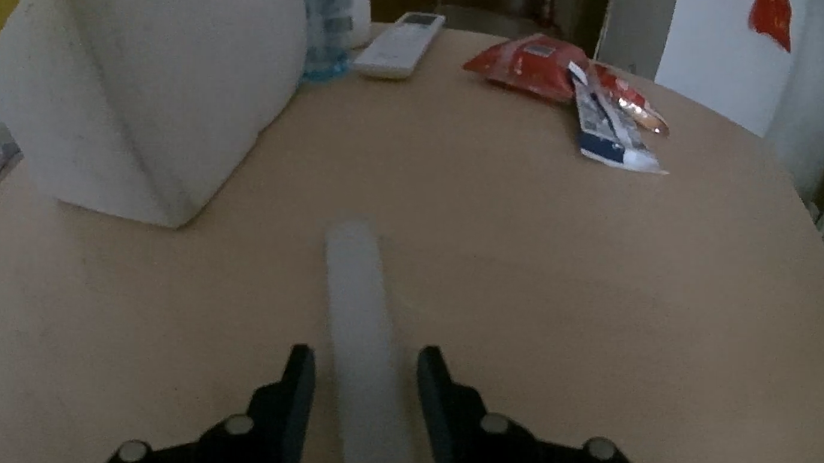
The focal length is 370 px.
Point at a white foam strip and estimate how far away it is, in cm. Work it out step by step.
Position in the image: (364, 350)
Edge pixels: (332, 356), (398, 349)
Size in the image = sqrt((398 - 332)**2 + (356 - 349)**2) = 66 px
Real size ~ 2.4 cm
Depth = focal length * real size / size in the image = 370 * 2.4 / 66 = 13.5 cm
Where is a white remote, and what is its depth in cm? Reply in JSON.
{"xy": [400, 44], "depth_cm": 28.7}
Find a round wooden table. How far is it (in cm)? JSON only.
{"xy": [604, 302], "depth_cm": 13.9}
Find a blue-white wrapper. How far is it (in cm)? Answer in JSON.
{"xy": [609, 134], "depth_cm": 20.2}
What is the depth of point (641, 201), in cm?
17.7
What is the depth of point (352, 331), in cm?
13.7
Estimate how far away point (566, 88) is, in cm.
22.6
